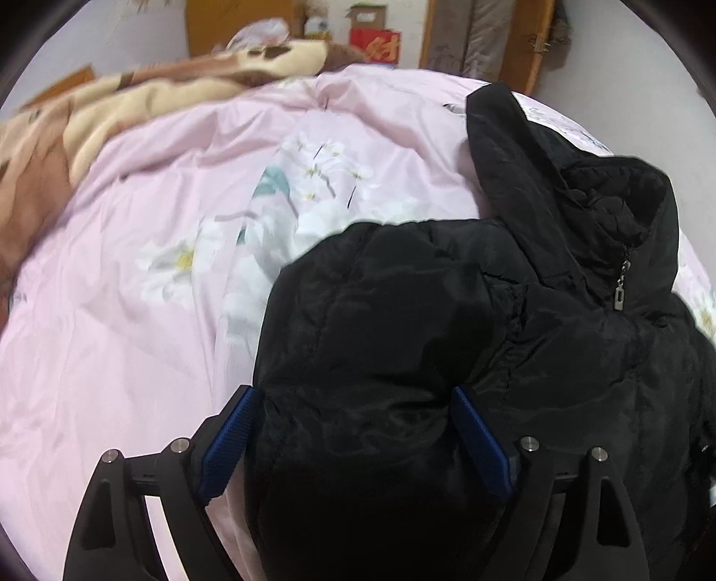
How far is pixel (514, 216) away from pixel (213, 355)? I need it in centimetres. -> About 21.7 centimetres
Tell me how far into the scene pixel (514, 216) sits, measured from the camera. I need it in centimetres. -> About 16.8 centimetres
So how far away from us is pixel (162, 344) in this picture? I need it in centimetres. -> About 14.5 centimetres
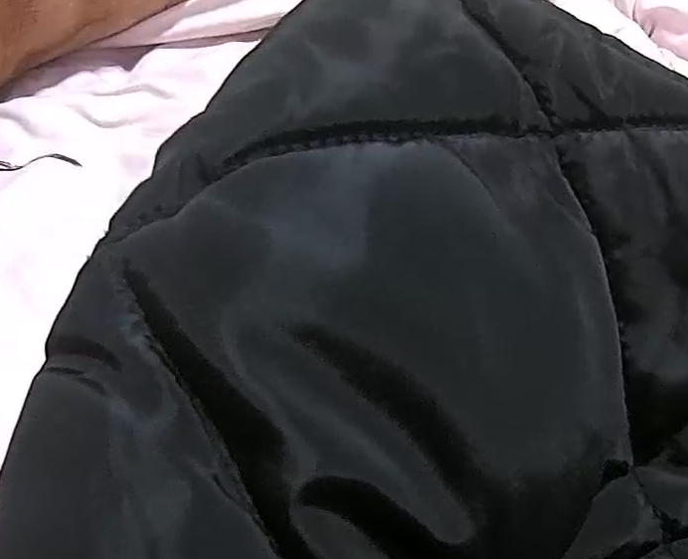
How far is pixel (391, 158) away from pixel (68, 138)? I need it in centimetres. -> About 20.9 centimetres
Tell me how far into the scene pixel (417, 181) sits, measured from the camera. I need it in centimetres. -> About 11.9 centimetres
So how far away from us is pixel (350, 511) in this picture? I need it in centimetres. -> About 8.7 centimetres
